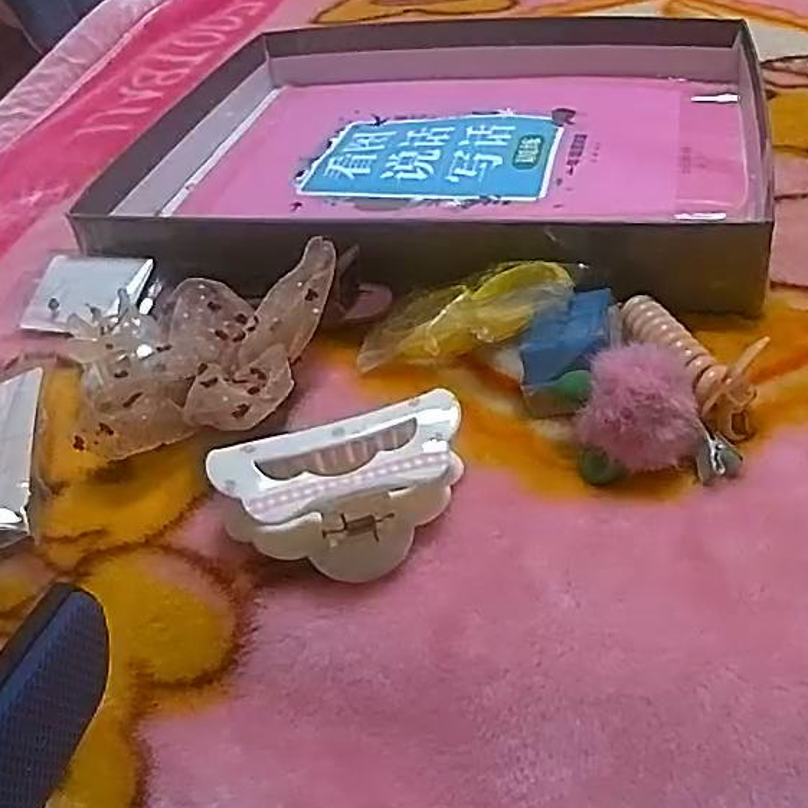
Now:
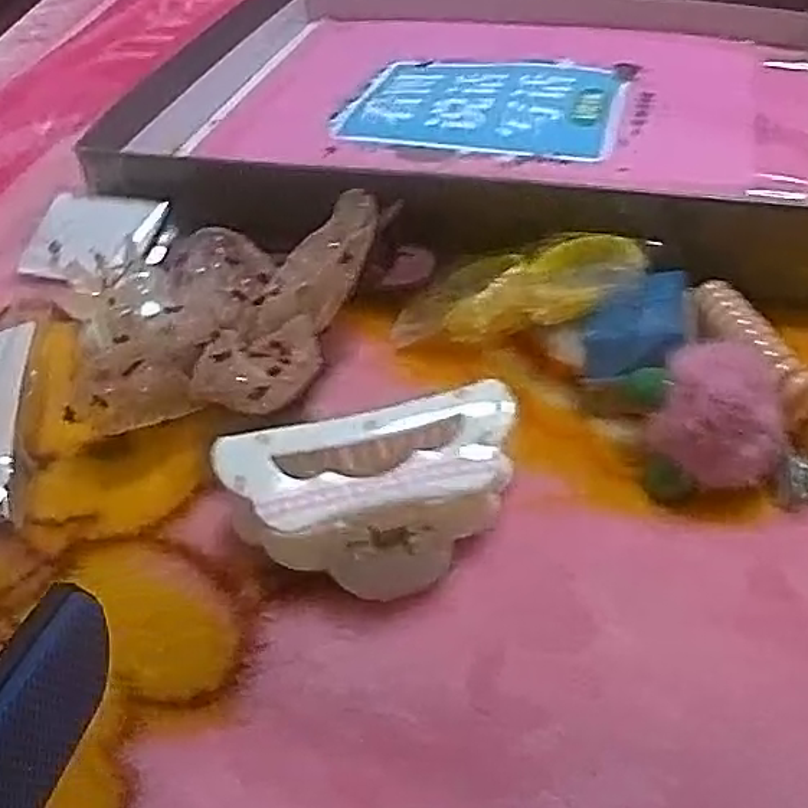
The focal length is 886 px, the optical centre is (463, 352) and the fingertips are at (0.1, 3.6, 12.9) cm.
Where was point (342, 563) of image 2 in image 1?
[319, 551]
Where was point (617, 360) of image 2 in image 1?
[549, 368]
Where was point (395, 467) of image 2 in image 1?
[361, 466]
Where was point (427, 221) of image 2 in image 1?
[384, 262]
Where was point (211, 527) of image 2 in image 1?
[207, 532]
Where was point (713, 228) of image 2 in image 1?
[636, 249]
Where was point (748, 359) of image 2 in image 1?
[664, 358]
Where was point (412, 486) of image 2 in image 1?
[375, 479]
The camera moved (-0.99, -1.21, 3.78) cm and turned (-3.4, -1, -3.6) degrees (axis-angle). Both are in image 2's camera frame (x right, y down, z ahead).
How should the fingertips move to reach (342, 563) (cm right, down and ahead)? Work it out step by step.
Match in image 1: (319, 551)
Lens distortion: small
Corrected for the turn = (319, 551) rotated by (3.4, 1, 3.6) degrees = (326, 487)
Shift in y = 487 − 563 = -76 px
Pixels from centre = 487 − 352 = 135 px
Depth = (focal length × move down − pixels from centre × move ahead) / shift = (886 × (-1.21) − 135 × 3.78) / (-76) = (-1072.06 − 510.3) / (-76) = -1582.36 / (-76) = 20.8 cm
Right of the camera ≈ -2.9 cm
Down from the camera ≈ 5.1 cm
From the fingertips = (right, down, depth) − fingertips = (-2.9, 5.1, 20.8) − (0.1, 3.6, 12.9) = (-3.0, 1.5, 7.9) cm
Would closing now pinch that exact spot? no
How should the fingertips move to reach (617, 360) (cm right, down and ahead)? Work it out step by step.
Match in image 1: (549, 368)
Lens distortion: small
Corrected for the turn = (549, 368) rotated by (3.4, 1, 3.6) degrees = (565, 321)
Shift in x = 565 − 617 = -52 px
Pixels from centre = 565 − 463 = 102 px
Depth = (focal length × move right − pixels from centre × move ahead) / shift = (886 × (-0.99) − 102 × 3.78) / (-52) = (-877.14 − 385.56) / (-52) = -1262.7 / (-52) = 24.3 cm
Right of the camera = (x − centre x) × depth / focal length = (617 − 463) × 24.3 / 886 = 4.2 cm
Down from the camera = (y − centre y) × depth / focal length = (360 − 352) × 24.3 / 886 = 0.2 cm
From the fingertips = (right, down, depth) − fingertips = (4.2, 0.2, 24.3) − (0.1, 3.6, 12.9) = (4.1, -3.4, 11.4) cm
Would closing now pinch that exact spot? no
